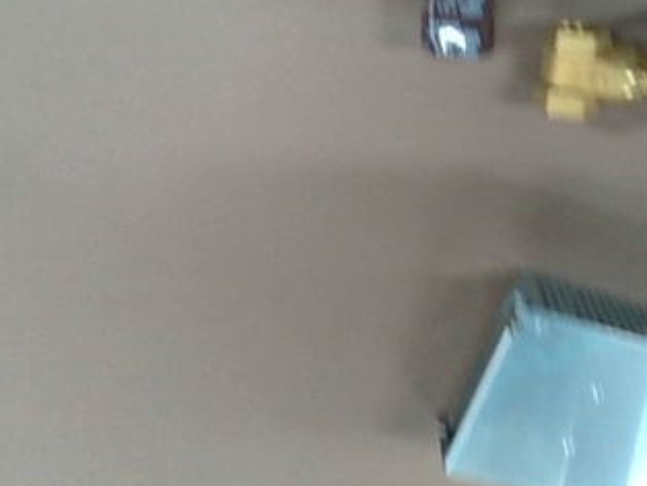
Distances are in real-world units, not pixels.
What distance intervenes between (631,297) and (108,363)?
264 millimetres

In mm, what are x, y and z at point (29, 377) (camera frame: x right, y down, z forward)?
(-152, 70, 420)

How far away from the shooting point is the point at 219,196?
371mm

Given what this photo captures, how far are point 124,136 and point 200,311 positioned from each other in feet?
0.310

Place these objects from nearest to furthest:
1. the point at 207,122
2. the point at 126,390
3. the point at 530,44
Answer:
the point at 530,44
the point at 207,122
the point at 126,390

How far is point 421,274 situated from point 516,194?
0.059 m

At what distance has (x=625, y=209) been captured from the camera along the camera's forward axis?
14.27 inches

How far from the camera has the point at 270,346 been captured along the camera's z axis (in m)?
0.405

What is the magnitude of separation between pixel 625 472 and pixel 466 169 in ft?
0.547

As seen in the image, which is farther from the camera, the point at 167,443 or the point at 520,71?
the point at 167,443

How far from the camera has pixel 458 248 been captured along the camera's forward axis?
0.375m

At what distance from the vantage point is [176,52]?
0.342 metres

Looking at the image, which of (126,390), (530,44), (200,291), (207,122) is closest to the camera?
(530,44)

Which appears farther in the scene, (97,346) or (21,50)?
(97,346)

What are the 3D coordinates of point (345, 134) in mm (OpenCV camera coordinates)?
(10, -48, 354)

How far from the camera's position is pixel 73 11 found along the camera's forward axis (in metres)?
0.337

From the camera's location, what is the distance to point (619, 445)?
373 mm

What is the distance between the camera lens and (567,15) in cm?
32.6

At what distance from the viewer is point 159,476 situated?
44.6cm

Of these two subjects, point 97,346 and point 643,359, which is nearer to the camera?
point 643,359

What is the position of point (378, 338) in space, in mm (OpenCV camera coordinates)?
(28, 48, 399)

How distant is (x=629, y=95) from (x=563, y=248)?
0.283ft

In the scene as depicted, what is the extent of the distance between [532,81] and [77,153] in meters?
0.204
